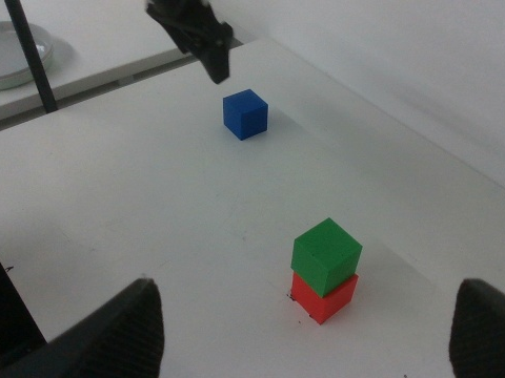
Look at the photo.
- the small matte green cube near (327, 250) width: 2.6 inches
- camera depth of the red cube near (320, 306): 20.0 inches
